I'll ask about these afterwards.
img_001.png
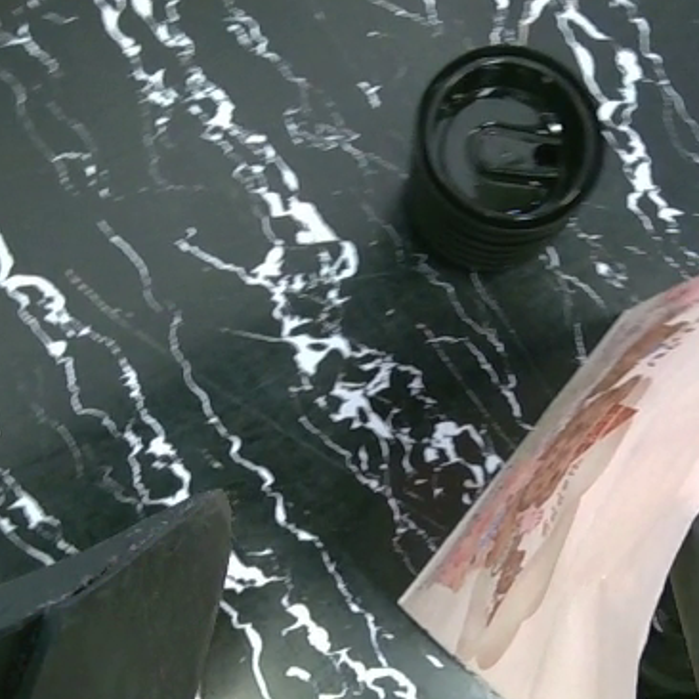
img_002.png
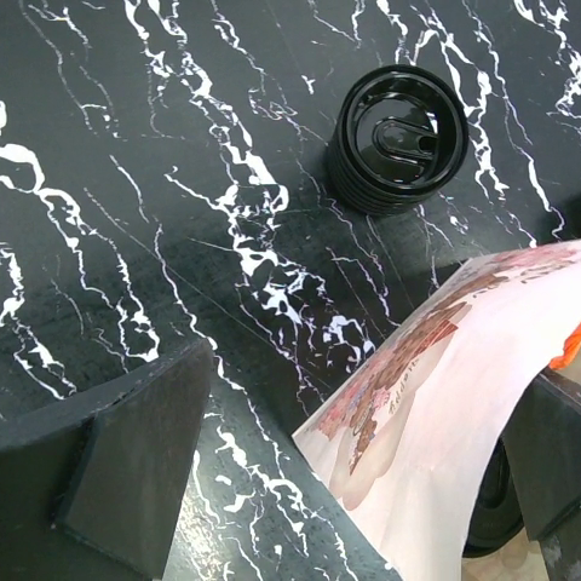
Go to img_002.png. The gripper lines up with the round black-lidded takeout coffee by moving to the right.
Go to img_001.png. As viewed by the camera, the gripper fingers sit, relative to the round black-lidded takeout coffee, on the left.
